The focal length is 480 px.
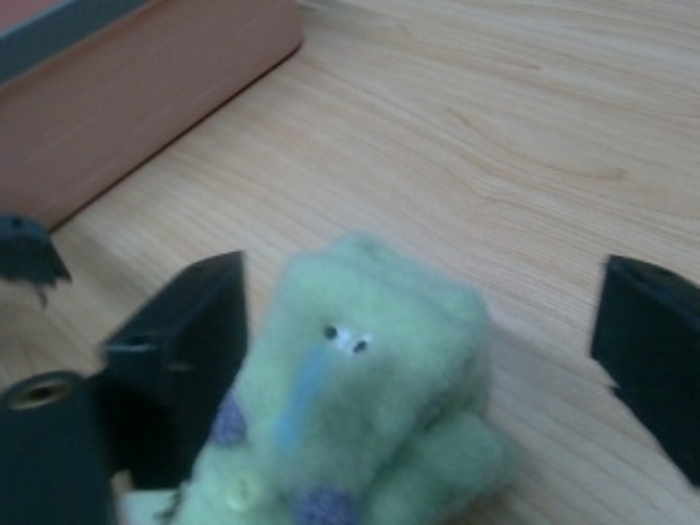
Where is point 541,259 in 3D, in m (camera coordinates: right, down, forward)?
(0.080, -0.001, 0.195)

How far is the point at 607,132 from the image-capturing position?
0.23 m

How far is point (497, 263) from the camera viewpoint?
19.7 cm

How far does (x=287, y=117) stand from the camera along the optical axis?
0.28 metres

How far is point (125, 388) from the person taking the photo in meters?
0.07

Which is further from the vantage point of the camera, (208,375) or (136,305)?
(136,305)

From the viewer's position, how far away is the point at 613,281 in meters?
0.09

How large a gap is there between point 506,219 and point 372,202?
2.48 inches

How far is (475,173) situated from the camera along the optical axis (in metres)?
0.23

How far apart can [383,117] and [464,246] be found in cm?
10.2

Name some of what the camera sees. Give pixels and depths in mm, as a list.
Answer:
- stacked green gloves [357,403]: 125 mm

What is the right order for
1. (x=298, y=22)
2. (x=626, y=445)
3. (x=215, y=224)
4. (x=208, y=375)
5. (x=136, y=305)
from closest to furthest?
(x=208, y=375), (x=626, y=445), (x=136, y=305), (x=215, y=224), (x=298, y=22)

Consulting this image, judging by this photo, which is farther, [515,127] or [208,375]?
[515,127]

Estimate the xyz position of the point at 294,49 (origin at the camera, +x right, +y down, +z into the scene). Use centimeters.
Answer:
(-3.7, -14.2, 31.8)

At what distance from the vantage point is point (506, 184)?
0.730 feet

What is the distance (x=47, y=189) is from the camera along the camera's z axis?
9.47 inches

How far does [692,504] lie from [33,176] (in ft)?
0.96

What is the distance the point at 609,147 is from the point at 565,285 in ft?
0.29
